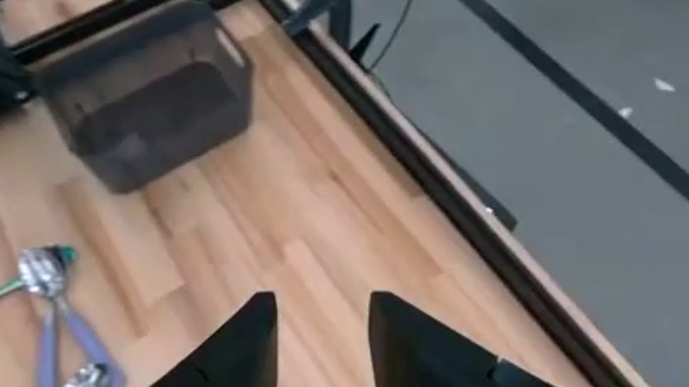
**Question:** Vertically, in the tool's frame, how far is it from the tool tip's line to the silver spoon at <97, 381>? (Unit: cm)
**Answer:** down: 24.3

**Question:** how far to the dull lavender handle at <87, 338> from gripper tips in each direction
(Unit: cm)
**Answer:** left: 18.8, down: 21.9 and forward: 32.6

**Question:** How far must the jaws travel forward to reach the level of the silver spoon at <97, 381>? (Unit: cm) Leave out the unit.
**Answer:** 29.5

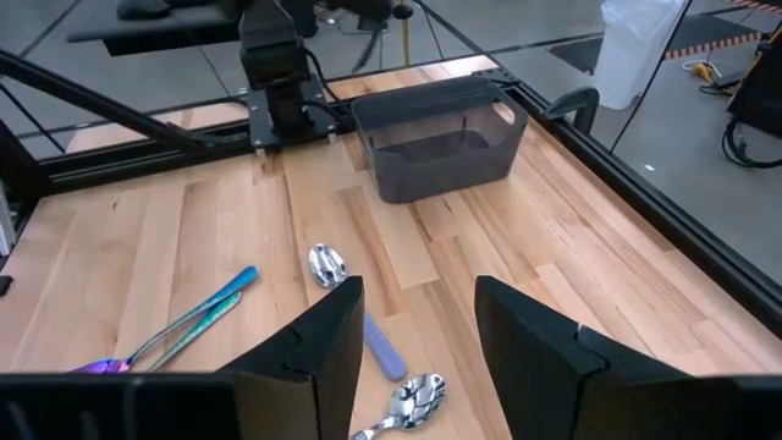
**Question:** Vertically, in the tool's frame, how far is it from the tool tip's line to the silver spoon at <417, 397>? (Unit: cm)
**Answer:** down: 17.9

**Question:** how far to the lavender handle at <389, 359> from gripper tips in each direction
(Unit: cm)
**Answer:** left: 1.0, down: 17.6 and forward: 18.3

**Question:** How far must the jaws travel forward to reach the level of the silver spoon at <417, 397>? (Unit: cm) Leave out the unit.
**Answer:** 14.3

